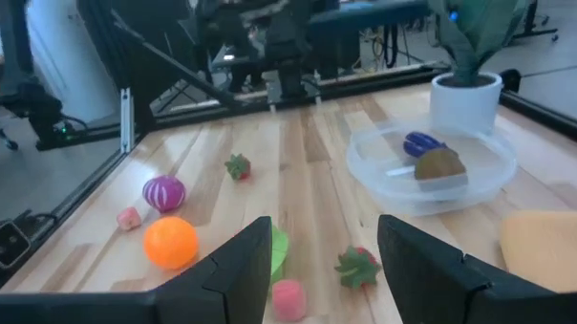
(1) From the camera's view, the small red strawberry near (239, 163) is on which side of the purple eggplant: left or right?
a. right b. left
Solution: b
(2) If this image were spun half a turn, would the gripper appear right of the purple eggplant?
a. no b. yes
Solution: b
